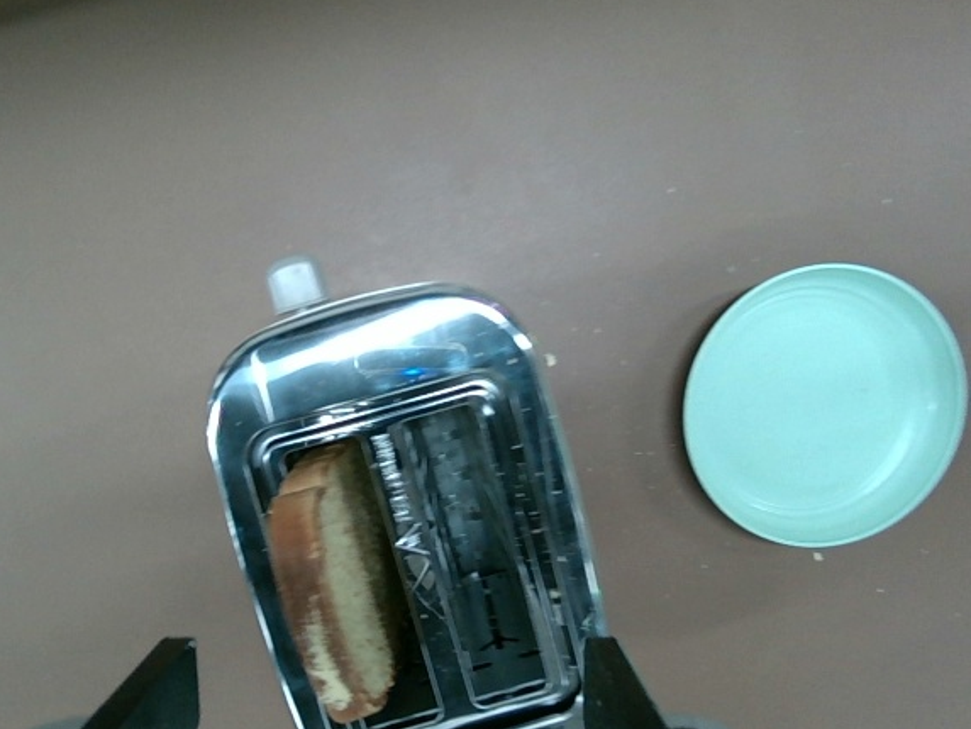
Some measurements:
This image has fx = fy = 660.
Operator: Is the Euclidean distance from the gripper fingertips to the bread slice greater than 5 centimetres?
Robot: Yes
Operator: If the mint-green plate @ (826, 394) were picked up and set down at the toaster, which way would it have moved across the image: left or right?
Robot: Left
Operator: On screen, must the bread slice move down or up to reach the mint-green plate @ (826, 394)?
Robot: Up
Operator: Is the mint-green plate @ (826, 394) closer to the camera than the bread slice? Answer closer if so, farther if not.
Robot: Farther
